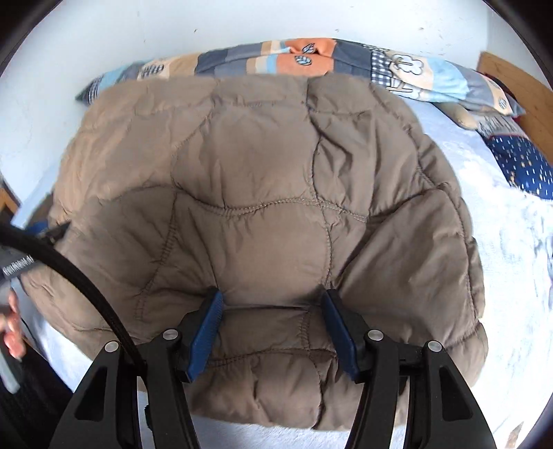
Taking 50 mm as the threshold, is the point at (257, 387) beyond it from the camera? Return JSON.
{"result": true}
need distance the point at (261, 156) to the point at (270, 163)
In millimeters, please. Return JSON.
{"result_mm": 8}
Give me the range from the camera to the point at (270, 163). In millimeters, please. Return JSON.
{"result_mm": 124}
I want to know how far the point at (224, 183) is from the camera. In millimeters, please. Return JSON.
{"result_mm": 120}
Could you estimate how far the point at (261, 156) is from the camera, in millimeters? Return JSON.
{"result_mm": 125}
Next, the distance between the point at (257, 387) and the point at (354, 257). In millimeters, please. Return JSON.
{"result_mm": 92}
